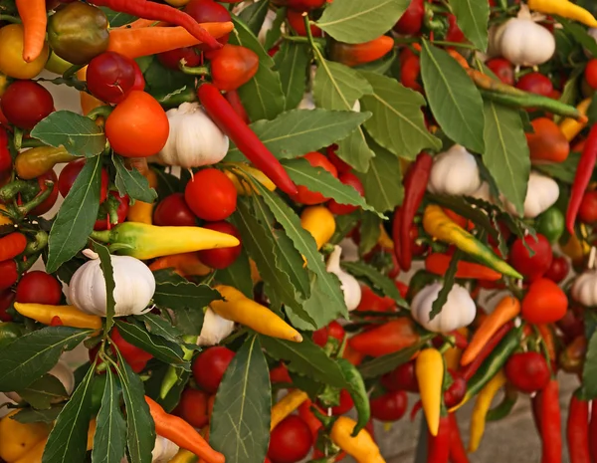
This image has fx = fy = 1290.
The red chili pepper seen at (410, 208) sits 0.906 metres from the camera.
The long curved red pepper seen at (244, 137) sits 0.744 metres from the camera.
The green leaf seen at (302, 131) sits 0.775 metres from the camera.
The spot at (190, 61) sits 0.765 metres from the camera.
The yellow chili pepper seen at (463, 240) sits 0.891 metres from the camera.
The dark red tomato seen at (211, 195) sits 0.755 metres from the camera.
